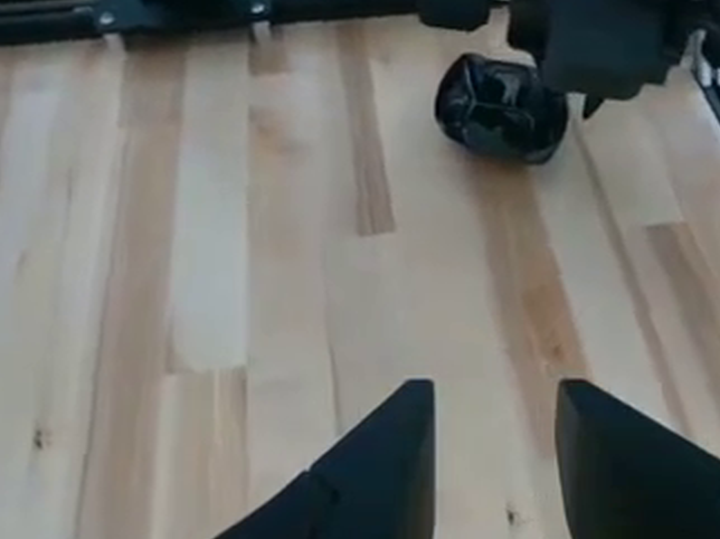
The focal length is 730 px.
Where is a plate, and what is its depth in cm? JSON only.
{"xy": [497, 106], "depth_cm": 44.2}
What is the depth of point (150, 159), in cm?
46.9
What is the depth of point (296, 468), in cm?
35.1
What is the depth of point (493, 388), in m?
0.378
